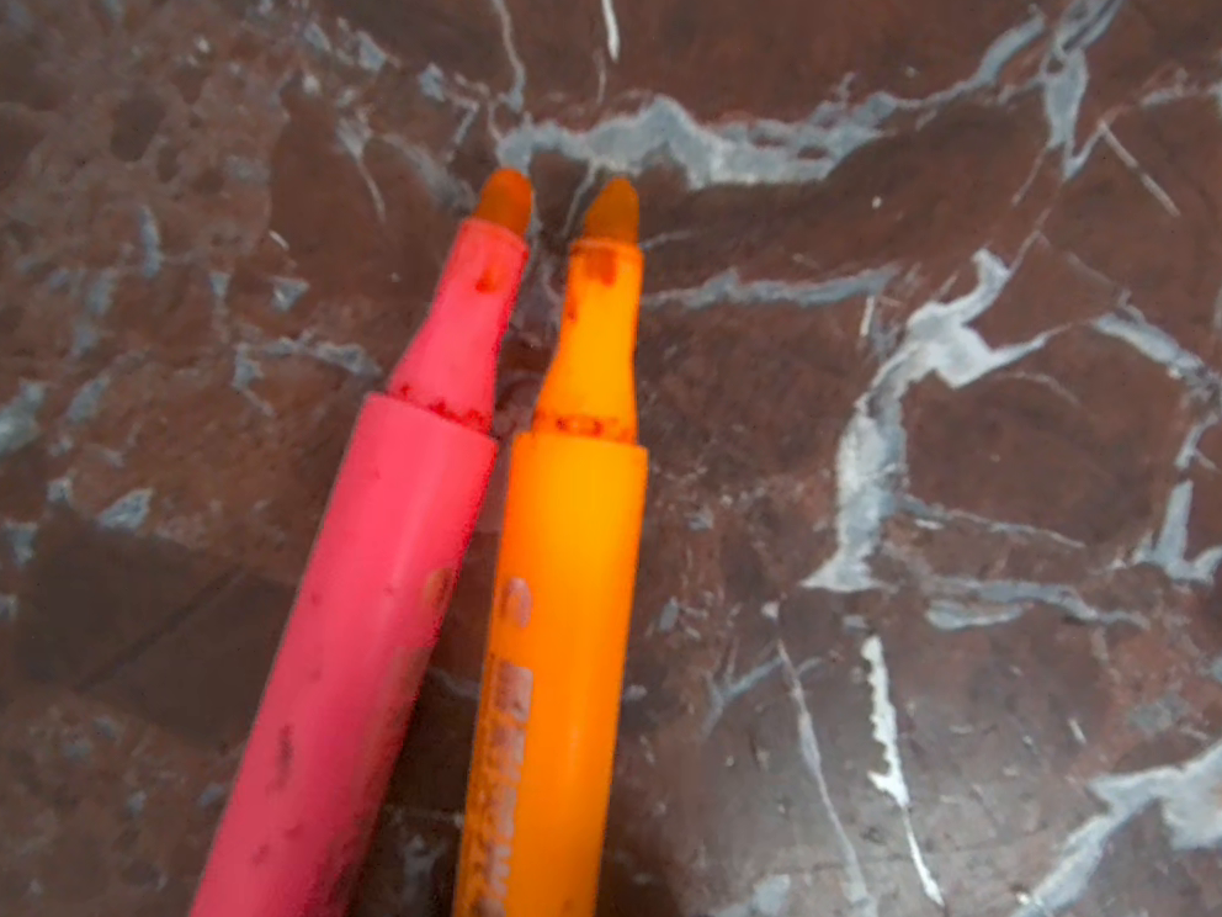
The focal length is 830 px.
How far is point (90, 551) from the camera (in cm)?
9.4
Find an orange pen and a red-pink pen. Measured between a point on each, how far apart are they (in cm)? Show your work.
Orange pen: pixel (573, 507), depth ~ 8.3 cm
Red-pink pen: pixel (408, 491), depth ~ 8.3 cm
Offset in the image plane ~ 1.7 cm
Depth offset = 8.3 - 8.3 = 0.0 cm
Distance = sqrt(offset in the image plane**2 + depth offset**2) = sqrt(1.7**2 + 0.0**2) = 1.7 cm
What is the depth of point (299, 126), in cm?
9.4
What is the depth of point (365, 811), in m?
0.087
